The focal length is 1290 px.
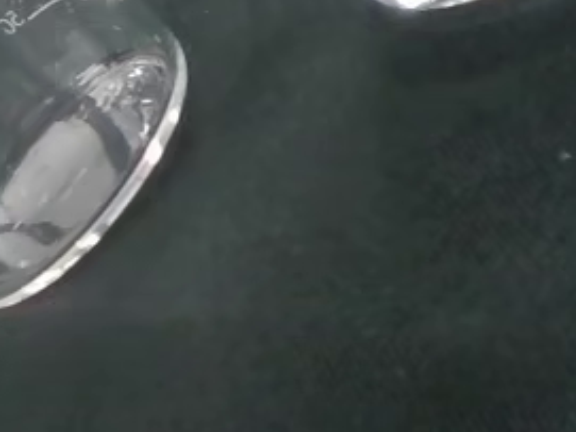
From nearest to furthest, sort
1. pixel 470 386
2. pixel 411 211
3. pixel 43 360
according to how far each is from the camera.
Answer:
pixel 470 386 < pixel 411 211 < pixel 43 360

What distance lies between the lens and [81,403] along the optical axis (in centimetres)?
18.9

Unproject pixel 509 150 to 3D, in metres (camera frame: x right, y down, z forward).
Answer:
(0.026, -0.008, 0.155)

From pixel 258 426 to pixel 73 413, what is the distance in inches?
1.70

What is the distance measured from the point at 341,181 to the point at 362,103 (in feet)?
0.048

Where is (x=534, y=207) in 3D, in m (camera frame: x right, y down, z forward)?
(0.027, -0.001, 0.146)

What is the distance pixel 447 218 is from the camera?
15.5 centimetres

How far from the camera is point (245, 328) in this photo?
17.1 centimetres

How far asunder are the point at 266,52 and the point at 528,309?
0.304ft

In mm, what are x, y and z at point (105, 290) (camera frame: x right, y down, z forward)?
(-29, 12, 205)

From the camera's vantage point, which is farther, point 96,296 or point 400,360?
point 96,296

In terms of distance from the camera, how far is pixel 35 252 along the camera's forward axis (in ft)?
0.713

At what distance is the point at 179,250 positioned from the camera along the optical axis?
196mm

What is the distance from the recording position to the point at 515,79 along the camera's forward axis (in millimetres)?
163

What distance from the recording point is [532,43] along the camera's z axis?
165mm

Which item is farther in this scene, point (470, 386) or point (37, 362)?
point (37, 362)

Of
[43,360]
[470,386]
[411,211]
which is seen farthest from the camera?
[43,360]

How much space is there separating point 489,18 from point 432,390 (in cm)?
5.9

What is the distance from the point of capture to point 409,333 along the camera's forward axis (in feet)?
0.483

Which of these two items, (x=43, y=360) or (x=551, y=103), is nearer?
(x=551, y=103)

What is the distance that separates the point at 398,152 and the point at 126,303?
0.171 ft

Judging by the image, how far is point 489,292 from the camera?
14.2cm
